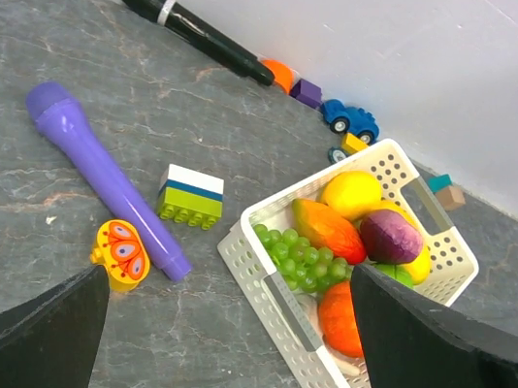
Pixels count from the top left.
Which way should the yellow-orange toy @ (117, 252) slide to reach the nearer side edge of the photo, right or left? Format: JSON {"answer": "left"}
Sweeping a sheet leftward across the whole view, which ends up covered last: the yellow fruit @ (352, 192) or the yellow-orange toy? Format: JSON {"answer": "the yellow-orange toy"}
